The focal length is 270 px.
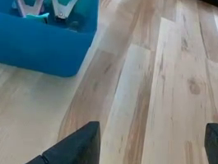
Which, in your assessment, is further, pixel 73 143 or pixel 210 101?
pixel 210 101

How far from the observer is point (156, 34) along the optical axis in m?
0.48

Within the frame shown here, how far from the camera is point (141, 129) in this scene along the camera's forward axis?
29.5 centimetres

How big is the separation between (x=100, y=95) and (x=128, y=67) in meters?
0.08

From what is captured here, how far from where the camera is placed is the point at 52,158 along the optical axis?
0.07 meters

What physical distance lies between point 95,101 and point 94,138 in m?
0.22

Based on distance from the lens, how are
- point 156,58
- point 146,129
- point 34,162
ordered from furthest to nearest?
1. point 156,58
2. point 146,129
3. point 34,162

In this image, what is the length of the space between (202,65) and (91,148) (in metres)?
0.40

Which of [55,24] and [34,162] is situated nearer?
[34,162]

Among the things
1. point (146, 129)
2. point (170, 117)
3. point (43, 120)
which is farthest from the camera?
point (170, 117)

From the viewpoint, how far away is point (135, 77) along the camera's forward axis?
36.5 cm

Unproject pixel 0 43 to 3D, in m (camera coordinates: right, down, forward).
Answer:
(-0.113, -0.039, 0.291)

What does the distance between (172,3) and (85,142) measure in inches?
23.58

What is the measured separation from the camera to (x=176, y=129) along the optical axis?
0.31 metres

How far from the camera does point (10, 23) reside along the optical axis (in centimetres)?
27.0

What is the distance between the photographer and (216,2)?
27.97 inches

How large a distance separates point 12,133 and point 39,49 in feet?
0.31

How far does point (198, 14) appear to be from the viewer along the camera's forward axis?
24.63 inches

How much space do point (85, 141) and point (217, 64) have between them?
0.43 meters

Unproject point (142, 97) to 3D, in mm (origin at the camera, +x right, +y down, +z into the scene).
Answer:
(43, 20, 336)

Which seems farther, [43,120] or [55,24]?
[55,24]

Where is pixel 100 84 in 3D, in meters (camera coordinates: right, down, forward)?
(-0.010, 0.003, 0.334)

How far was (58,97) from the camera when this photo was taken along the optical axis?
297mm
